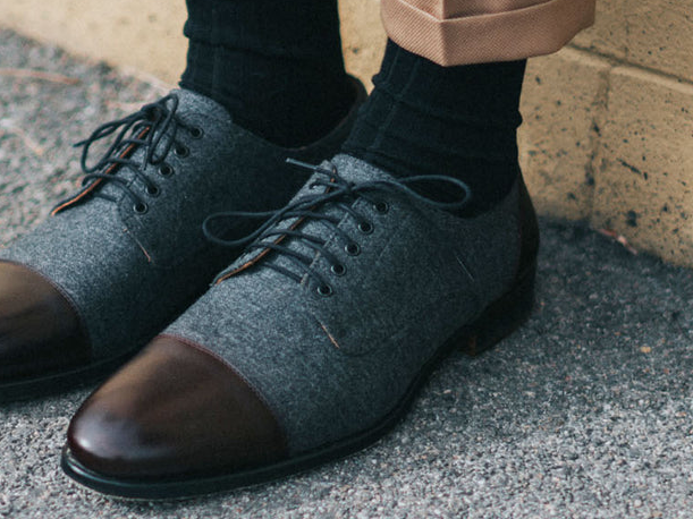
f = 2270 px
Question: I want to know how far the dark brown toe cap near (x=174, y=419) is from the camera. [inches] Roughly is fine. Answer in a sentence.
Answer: In camera coordinates, the dark brown toe cap near (x=174, y=419) has a depth of 43in.

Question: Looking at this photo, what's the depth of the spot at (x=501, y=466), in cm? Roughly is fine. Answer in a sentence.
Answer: The distance between the lens and the spot at (x=501, y=466) is 114cm.

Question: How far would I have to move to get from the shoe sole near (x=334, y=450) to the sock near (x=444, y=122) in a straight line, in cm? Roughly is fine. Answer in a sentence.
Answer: The vector from the shoe sole near (x=334, y=450) to the sock near (x=444, y=122) has a length of 17cm.

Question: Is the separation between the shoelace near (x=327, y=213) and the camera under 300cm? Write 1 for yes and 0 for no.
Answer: 1

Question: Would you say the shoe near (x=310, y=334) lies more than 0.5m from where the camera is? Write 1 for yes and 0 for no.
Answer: 1

